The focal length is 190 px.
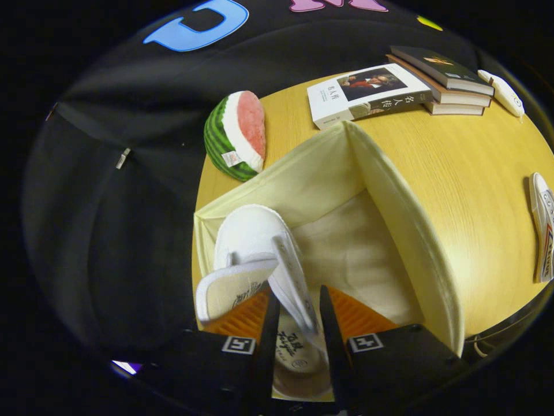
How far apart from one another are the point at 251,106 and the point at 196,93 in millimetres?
340

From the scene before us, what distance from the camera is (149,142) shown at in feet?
2.193

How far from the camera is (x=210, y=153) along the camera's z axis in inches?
16.85

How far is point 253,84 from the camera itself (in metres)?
0.545

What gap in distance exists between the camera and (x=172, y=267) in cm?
73.8

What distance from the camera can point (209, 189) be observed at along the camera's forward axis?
53.4 centimetres

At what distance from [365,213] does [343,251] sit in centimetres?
7.7

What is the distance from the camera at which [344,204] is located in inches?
11.65

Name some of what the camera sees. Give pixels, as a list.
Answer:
- white shoe (265, 254)
- open storage box (415, 242)
- wooden table (478, 173)

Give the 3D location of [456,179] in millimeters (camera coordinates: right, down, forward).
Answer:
(298, -61, 207)

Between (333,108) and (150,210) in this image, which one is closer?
(333,108)

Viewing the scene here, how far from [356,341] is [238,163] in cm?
38.8

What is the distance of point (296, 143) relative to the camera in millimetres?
405

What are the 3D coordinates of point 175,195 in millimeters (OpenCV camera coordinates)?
(-517, -79, 867)

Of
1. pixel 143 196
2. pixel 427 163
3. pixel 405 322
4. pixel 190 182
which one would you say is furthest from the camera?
pixel 190 182

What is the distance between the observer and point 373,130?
319 millimetres

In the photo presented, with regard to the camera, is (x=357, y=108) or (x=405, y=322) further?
(x=357, y=108)

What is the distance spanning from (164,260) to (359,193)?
833 mm
